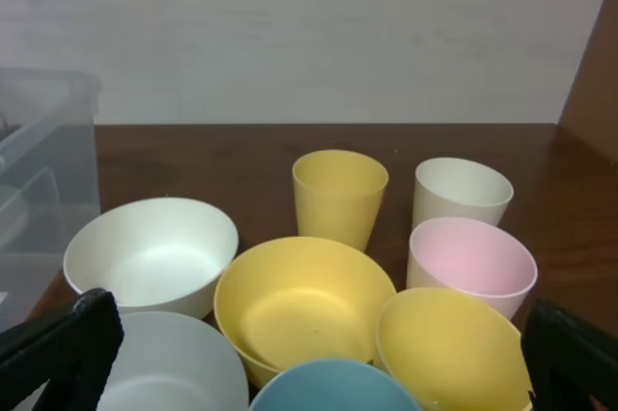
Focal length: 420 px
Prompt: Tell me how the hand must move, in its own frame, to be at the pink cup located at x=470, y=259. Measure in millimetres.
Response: The fingertips will meet the pink cup located at x=470, y=259 after a gripper-frame move of 112 mm to the right, 112 mm down and 183 mm forward.

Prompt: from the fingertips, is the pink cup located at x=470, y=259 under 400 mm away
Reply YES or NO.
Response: YES

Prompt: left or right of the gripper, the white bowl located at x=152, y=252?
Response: Pretty sure it's left.

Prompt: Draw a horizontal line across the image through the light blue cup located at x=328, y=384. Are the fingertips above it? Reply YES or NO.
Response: YES.

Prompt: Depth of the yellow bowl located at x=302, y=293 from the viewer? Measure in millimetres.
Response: Its depth is about 334 mm.

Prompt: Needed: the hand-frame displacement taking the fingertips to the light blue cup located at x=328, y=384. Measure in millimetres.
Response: Should be 6 mm to the right, 97 mm down and 65 mm forward.

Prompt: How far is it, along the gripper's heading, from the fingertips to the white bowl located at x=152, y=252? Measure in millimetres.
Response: Approximately 224 mm.

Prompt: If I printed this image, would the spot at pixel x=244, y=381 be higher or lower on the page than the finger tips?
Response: The spot at pixel x=244, y=381 is lower in the image.

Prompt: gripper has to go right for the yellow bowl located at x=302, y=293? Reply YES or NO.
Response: NO

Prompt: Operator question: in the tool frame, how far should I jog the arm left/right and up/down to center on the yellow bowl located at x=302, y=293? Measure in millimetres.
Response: To center the yellow bowl located at x=302, y=293 on the tool axis, the gripper moves 11 mm to the left and 152 mm down.

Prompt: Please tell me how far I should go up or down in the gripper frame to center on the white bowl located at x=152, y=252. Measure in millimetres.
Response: In the end effector's frame, the vertical correction needed to align with the white bowl located at x=152, y=252 is 137 mm down.

